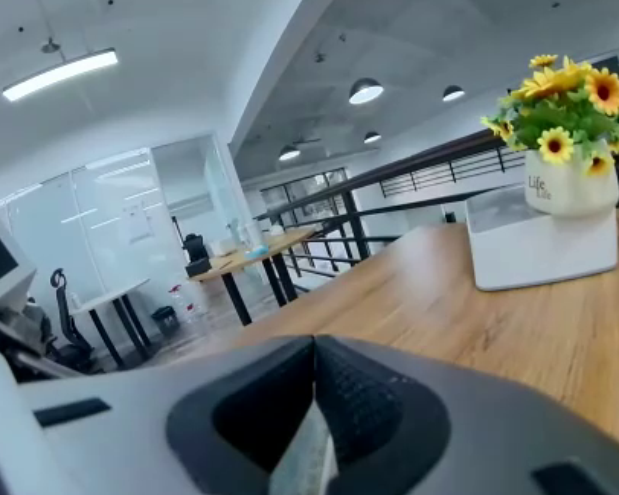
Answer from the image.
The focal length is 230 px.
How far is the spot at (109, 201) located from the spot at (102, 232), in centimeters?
Roughly 38.6 cm.
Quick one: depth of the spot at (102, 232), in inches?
Roughly 90.0 in.
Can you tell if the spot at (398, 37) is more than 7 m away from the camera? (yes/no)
No.
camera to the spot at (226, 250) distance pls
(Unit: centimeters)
Roughly 170.3 cm.
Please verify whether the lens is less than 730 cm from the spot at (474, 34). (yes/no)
Yes.
